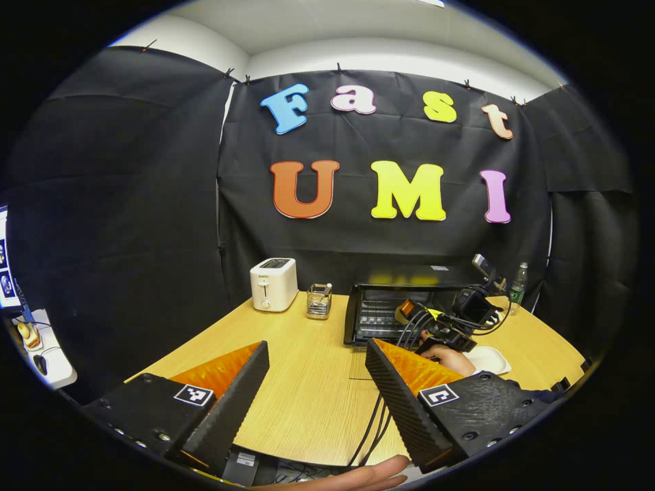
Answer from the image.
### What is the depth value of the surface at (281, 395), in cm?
30 cm.

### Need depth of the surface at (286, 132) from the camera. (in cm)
90 cm.

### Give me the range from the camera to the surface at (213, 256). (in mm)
913 mm.

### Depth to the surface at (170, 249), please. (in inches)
27 in.

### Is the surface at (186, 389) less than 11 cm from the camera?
Yes.

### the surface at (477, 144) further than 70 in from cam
No.

